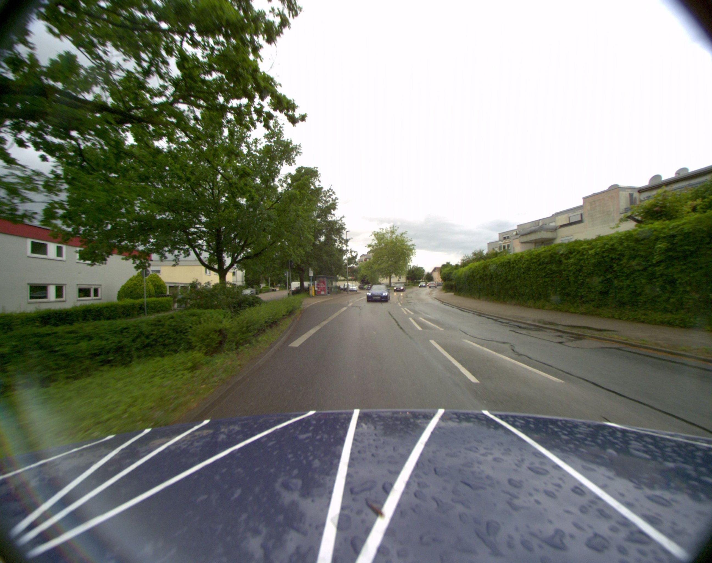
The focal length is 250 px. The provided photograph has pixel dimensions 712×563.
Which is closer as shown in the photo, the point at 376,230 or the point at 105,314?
the point at 105,314

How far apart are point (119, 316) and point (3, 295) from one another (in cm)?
500

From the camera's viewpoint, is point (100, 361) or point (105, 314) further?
point (105, 314)

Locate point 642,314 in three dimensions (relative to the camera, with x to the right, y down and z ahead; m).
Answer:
(9.55, 0.99, 8.37)

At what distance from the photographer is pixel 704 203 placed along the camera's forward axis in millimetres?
11905

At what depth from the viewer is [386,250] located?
69.0 m

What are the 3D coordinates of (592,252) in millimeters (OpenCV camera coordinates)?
(9318, -1261, 9900)

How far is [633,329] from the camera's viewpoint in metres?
7.82

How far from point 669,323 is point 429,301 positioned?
1434 cm

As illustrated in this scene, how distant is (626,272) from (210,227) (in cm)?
1649

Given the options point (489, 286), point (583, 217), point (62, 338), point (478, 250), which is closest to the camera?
point (62, 338)

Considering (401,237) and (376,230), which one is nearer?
(401,237)

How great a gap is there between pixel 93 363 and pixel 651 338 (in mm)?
12325

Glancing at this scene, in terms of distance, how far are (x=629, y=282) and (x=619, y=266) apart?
62 centimetres

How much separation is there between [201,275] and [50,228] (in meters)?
40.1

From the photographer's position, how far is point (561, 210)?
1103 inches

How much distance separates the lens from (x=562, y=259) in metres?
11.3

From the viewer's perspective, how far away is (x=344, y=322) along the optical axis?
1053 cm

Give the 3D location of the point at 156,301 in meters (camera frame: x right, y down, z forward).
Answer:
(-14.74, 1.27, 18.33)

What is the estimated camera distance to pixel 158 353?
4413 millimetres

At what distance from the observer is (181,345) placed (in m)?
4.66

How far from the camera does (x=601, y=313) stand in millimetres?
9730

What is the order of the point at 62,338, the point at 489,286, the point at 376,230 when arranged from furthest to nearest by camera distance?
1. the point at 376,230
2. the point at 489,286
3. the point at 62,338
